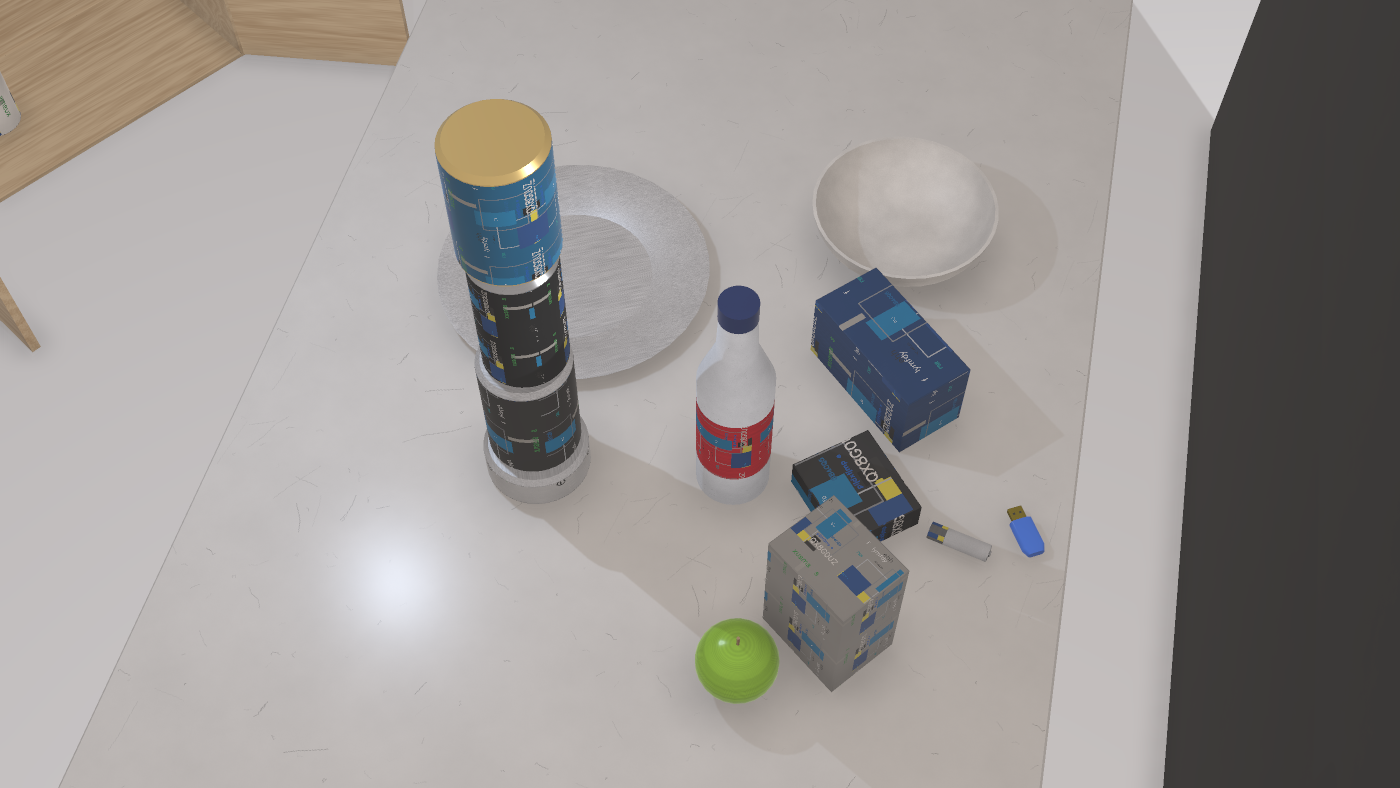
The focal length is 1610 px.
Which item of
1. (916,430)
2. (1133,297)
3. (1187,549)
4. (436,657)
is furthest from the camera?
(1133,297)

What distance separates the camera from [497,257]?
3.463 ft

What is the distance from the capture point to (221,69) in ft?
8.784

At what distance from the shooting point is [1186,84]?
2.663 metres

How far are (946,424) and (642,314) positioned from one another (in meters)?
0.278

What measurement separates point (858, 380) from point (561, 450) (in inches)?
10.04

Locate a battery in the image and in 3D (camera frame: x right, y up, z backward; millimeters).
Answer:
(959, 541), at (204, -116, -1266)

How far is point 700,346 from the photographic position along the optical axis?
138.7cm

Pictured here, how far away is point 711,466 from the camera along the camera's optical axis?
1261 millimetres

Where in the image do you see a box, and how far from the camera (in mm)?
[833, 592], 1120 mm

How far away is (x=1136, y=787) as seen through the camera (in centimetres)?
199.3

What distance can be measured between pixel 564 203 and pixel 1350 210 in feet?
2.610

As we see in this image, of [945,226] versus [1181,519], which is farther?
[1181,519]

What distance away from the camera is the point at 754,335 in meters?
1.141

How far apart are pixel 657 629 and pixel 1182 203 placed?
157.9cm

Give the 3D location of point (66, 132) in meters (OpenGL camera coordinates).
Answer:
(-1.019, 0.421, -2.589)

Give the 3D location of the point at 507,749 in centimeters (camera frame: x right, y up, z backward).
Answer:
(-14.2, -26.2, -118.4)

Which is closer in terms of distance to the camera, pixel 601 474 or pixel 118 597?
pixel 601 474

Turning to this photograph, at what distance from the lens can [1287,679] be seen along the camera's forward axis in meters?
1.523
